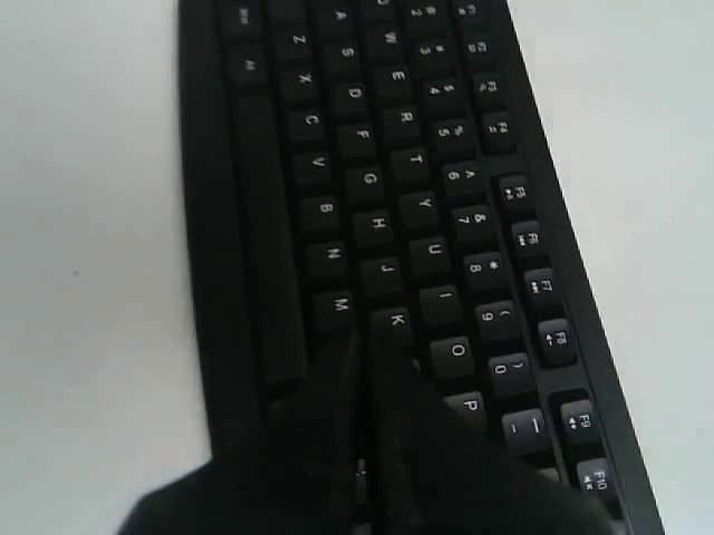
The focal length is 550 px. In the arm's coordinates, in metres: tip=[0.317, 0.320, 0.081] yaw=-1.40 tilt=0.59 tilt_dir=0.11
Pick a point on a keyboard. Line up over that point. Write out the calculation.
Keyboard: at (373, 190)
Where the gripper would land: (345, 389)
Error right in the picture ≈ 0.008 m
Error up in the picture ≈ 0.075 m
Picture right, in the arm's axes = (cos(yaw), sin(yaw)) = (cos(-1.40), sin(-1.40)) = (0.170, -0.985)
Picture up, in the arm's axes = (-sin(yaw), cos(yaw)) = (0.985, 0.170)
Move = error right × picture right + error up × picture up = 0.008 × (0.170, -0.985) + 0.075 × (0.985, 0.170) = (0.075, 0.005) m
Goal = tip + move = (0.317, 0.320) + (0.075, 0.005) = (0.392, 0.325) m
Distance to move = √(0.075² + 0.005²) = 0.075 m
Already lined up (within 0.02 m)? 0.075 ≥ 0.02, so no
